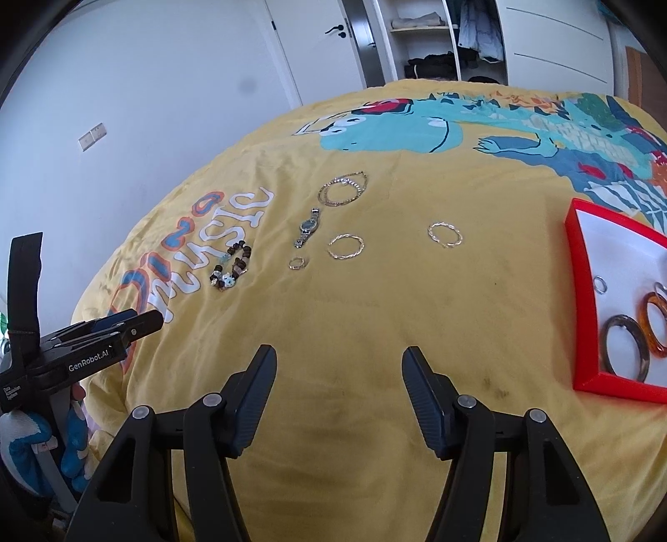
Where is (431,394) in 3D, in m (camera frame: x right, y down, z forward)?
(0.032, 0.038, 0.079)

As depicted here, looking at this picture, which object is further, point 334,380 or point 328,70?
point 328,70

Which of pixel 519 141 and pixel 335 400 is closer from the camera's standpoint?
pixel 335 400

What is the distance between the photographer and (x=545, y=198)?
9.40 inches

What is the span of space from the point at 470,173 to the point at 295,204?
0.26 meters

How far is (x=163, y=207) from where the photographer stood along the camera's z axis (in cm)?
61.1

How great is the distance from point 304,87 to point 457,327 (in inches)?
93.93

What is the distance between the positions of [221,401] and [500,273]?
9.27 inches

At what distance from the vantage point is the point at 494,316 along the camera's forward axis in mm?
182

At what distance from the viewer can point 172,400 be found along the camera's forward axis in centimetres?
19.5

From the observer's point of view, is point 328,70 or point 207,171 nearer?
point 207,171

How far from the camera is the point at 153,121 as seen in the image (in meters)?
0.97

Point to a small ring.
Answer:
(600, 284)

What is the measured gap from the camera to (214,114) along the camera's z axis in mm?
1342

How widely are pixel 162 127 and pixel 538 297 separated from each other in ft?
5.80

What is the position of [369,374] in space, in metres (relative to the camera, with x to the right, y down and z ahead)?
(0.022, 0.066, 0.181)

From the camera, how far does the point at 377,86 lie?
1.46m

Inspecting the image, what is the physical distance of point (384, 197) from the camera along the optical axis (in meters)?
0.32
